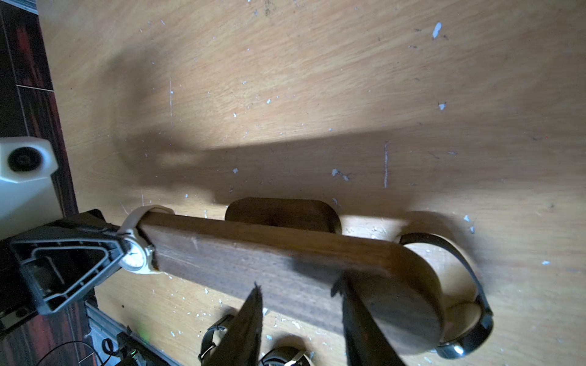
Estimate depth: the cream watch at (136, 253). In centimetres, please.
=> 17.0 centimetres
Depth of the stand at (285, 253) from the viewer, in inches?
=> 4.0 inches
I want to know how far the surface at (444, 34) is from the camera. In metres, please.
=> 0.129 metres
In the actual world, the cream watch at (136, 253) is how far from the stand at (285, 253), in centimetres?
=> 14.7 centimetres
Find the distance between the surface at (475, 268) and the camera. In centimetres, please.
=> 13.8 centimetres
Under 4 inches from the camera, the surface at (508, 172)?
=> no
